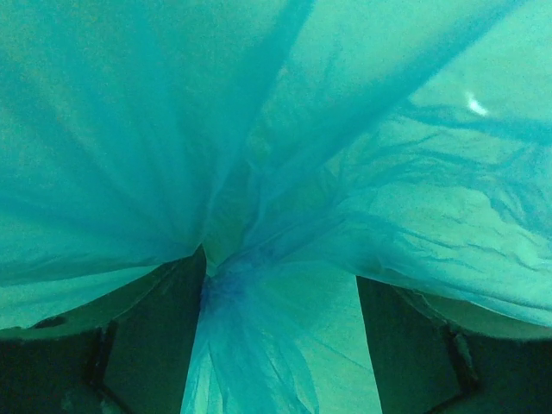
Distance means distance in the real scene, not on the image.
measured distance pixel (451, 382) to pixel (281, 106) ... 101mm
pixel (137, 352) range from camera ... 81mm
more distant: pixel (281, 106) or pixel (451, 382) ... Pixel (281, 106)
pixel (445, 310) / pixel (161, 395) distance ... 73mm
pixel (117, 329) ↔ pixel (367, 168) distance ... 102mm
